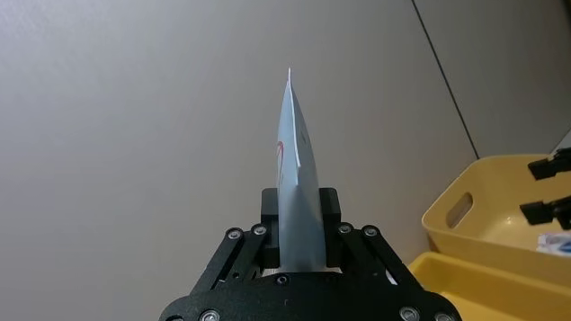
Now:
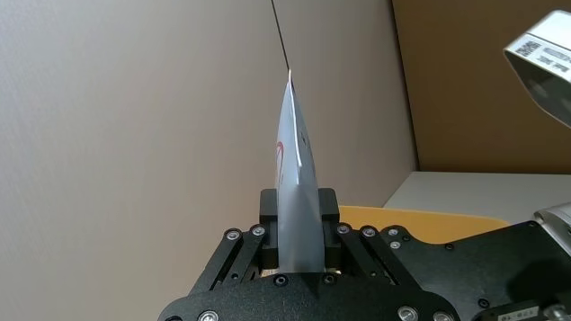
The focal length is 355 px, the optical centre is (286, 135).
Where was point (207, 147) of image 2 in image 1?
[359, 119]
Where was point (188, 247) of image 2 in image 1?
[357, 207]
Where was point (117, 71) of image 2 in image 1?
[279, 70]
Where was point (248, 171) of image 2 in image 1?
[399, 134]
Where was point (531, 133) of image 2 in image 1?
out of view
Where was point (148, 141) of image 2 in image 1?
[312, 122]
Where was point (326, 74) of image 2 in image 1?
[466, 21]
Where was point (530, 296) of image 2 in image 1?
out of view
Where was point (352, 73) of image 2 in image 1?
[495, 12]
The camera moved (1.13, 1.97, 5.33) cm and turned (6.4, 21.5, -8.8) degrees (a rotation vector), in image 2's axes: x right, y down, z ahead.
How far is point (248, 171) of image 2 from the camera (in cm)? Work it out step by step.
Same point in image 1: (399, 134)
Lens distortion: small
Corrected for the turn = (399, 134) rotated by (-6.4, -21.5, 8.8) degrees = (259, 180)
Parallax in x = 259 − 248 = 11 px
Pixels from centre = 259 − 286 = -27 px
Depth = (focal length × move right − pixels from centre × move ahead) ÷ parallax = (355 × 1.13 − (-27) × 5.33) ÷ 11 = (401.15 − (-143.91)) ÷ 11 = 545.06 ÷ 11 = 49.6 cm
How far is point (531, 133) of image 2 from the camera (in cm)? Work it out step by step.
Same point in image 1: out of view, so can't triangulate
Depth ≈ 77.1 cm
